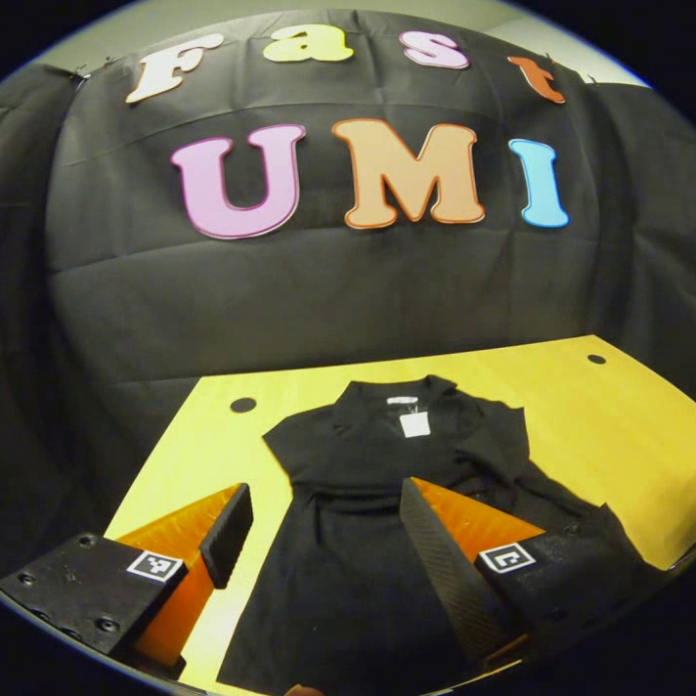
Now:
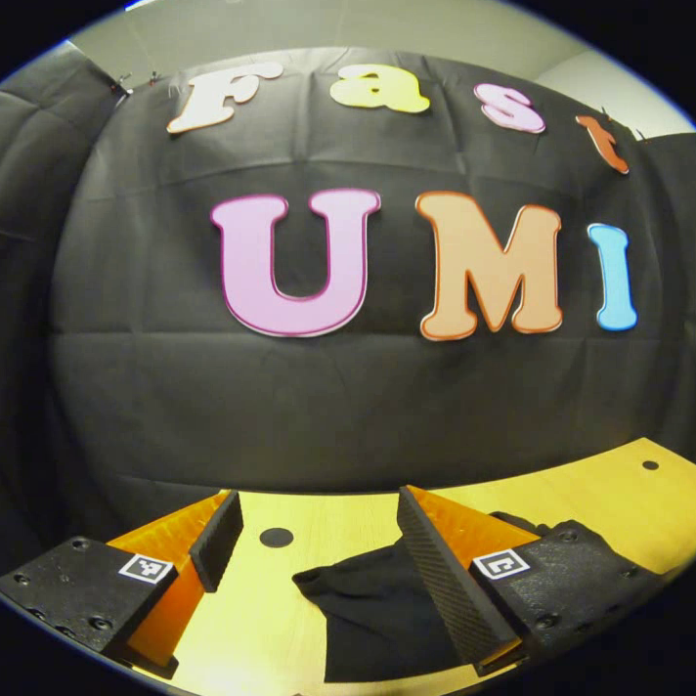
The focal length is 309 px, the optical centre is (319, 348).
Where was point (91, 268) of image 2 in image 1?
[78, 216]
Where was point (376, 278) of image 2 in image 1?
[308, 187]
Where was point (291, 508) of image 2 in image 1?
[257, 383]
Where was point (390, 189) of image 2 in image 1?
[315, 121]
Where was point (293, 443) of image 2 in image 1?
[255, 326]
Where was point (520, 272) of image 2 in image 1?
[434, 174]
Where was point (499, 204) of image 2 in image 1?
[412, 124]
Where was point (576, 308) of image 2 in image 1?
[498, 205]
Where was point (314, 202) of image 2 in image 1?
[252, 138]
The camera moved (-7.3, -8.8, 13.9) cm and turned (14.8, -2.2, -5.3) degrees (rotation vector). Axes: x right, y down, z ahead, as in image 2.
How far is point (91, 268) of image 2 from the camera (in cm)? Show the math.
Match in image 1: (78, 216)
Lens distortion: too large to triangulate
Depth ≈ 52.1 cm
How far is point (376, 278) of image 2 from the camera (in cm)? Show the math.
Match in image 1: (308, 187)
Lens distortion: too large to triangulate
Depth ≈ 50.7 cm
